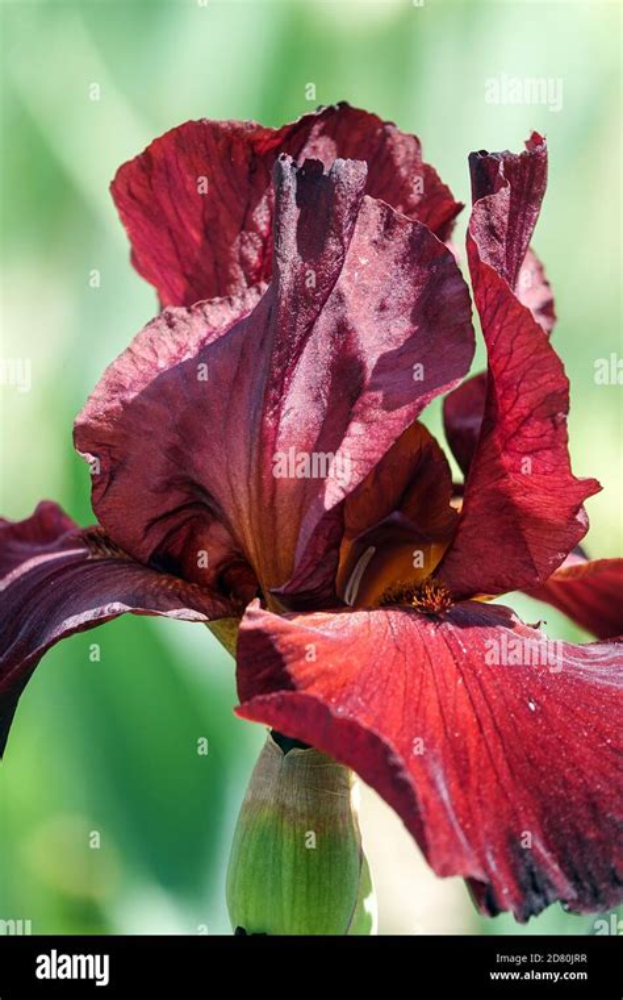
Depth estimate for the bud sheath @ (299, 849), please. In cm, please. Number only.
29
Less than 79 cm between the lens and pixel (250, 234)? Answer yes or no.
yes
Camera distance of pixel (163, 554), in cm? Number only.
31
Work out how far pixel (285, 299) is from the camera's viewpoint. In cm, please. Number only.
28
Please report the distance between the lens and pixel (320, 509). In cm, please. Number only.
28
